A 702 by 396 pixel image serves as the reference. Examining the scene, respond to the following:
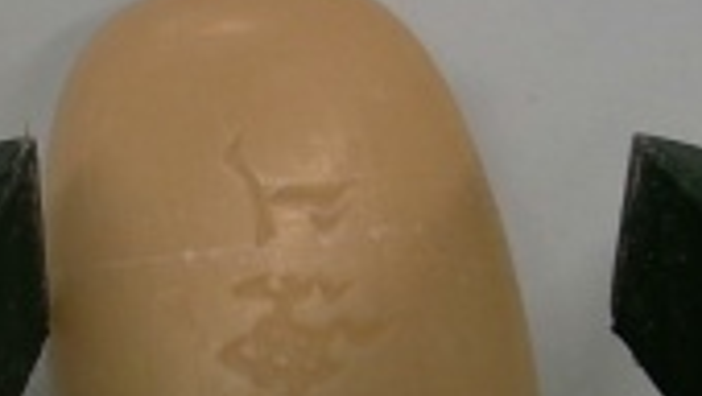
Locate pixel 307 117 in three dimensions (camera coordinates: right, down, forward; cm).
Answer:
(-0.5, -0.8, 9.3)

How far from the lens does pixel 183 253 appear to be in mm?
87

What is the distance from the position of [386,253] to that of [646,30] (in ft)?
0.274

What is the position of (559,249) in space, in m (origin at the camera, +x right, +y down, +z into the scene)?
(0.030, 0.007, 0.136)

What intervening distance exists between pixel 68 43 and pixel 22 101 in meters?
0.012

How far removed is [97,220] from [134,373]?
0.017 meters

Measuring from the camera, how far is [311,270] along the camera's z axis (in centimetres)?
8.7

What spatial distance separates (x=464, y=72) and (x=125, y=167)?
0.227 feet

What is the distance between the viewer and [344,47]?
99 mm

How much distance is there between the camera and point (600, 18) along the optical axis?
0.151 metres

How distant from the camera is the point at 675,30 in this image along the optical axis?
152 millimetres

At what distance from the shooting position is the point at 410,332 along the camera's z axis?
0.087 metres

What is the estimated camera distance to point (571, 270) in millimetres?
136

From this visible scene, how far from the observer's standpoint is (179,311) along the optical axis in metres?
0.085

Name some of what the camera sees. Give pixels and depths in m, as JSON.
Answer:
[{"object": "soap", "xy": [286, 125], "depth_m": 0.092}]
